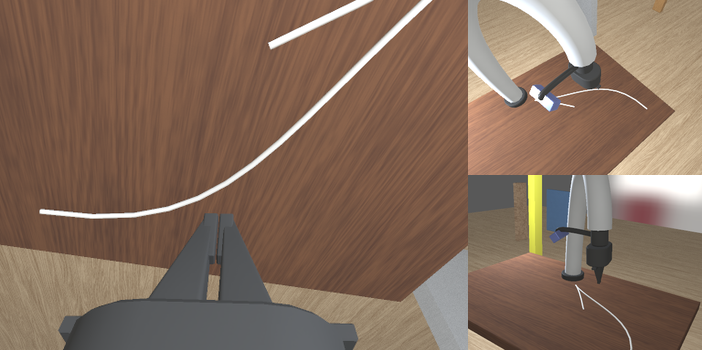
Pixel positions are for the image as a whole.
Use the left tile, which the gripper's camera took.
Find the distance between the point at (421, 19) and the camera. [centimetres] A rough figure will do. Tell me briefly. Approximately 20 cm.
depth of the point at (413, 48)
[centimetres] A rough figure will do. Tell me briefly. About 21 cm from the camera.
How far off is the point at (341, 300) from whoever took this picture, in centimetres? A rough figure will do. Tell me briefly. It's 167 cm away.
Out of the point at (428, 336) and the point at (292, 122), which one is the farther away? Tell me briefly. The point at (428, 336) is farther.
